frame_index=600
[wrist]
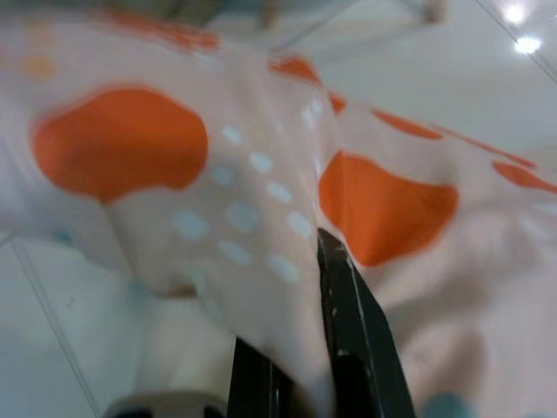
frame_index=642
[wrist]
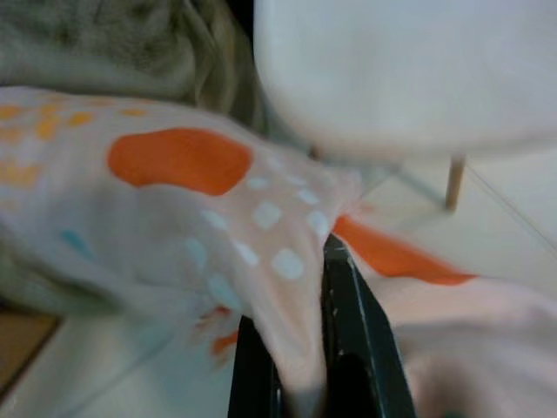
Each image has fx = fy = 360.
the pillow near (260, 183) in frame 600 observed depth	8.4cm
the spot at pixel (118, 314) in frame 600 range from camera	78.3cm
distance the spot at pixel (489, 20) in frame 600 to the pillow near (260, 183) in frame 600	95.6cm
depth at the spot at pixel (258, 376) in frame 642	6.0cm
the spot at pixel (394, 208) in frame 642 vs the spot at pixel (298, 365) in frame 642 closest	the spot at pixel (298, 365) in frame 642
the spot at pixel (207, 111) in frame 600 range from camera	10.1cm
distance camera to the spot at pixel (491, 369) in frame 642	8.8cm
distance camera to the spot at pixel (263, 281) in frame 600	6.9cm
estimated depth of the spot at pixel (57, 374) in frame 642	80.8cm
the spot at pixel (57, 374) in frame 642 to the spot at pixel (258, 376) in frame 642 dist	97.3cm
